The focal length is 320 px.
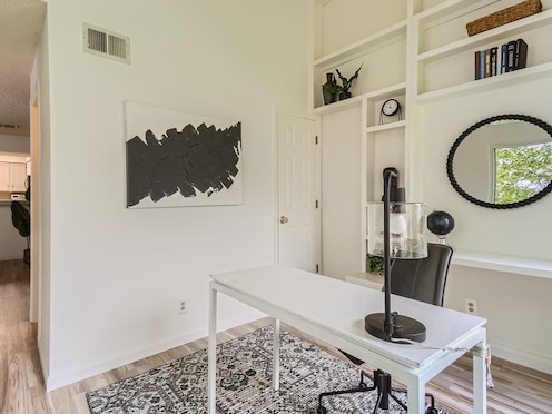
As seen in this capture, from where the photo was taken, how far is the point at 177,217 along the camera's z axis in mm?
2547

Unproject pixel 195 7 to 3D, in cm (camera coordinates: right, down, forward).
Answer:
(-68, -168, 259)

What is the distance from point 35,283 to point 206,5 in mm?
2990

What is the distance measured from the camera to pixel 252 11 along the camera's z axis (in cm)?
302

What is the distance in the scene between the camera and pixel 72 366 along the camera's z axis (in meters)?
2.03

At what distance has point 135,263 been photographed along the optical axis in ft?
7.64

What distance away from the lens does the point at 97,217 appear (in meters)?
2.12

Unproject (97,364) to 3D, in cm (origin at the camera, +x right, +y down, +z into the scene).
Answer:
(-125, 110, 214)

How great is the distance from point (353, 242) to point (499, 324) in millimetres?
1363

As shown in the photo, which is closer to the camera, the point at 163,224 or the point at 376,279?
the point at 163,224

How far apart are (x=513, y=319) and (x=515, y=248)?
0.54 m

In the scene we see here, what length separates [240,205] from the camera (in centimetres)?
298

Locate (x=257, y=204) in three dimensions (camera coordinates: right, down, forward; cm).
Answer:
(-19, -3, 312)

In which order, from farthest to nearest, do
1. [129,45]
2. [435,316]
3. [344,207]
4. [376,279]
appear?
[344,207] > [376,279] > [129,45] > [435,316]

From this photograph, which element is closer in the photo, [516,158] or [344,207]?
[516,158]

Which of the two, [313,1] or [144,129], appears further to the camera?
[313,1]

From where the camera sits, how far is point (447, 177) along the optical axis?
9.15 ft

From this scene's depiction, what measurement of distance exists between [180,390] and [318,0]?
13.1ft

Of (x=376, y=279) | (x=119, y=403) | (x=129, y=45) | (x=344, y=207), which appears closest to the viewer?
(x=119, y=403)

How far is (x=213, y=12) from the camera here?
8.89ft

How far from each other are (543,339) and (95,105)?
3.54 metres

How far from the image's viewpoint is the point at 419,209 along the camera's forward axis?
1.18 metres

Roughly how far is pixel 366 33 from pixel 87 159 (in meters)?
2.93
